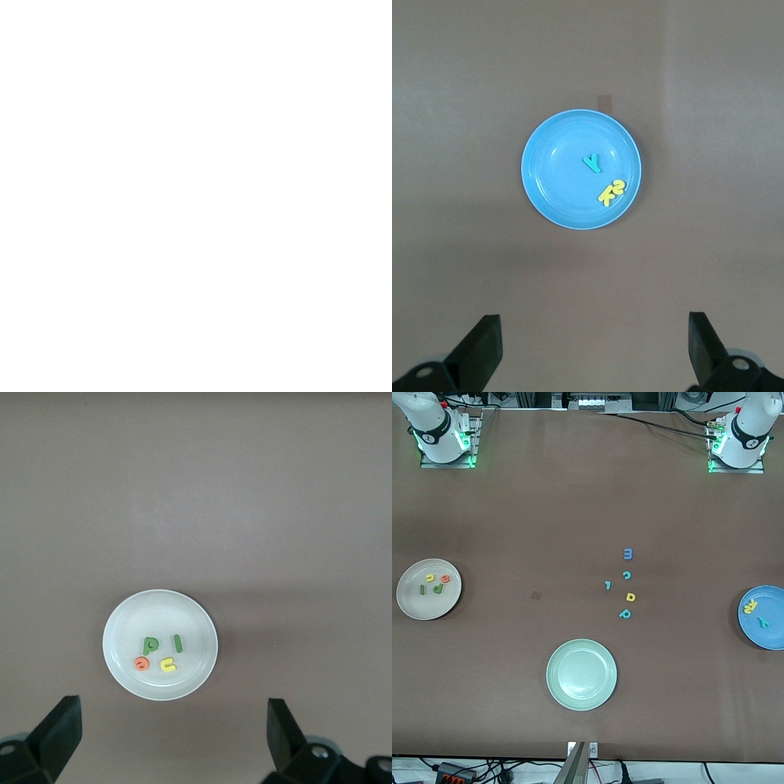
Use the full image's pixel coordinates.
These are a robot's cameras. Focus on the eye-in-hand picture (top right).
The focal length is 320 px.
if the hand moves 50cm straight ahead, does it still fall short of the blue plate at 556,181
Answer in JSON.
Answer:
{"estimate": false}
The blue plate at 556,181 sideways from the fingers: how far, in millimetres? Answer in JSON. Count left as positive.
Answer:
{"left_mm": 95}
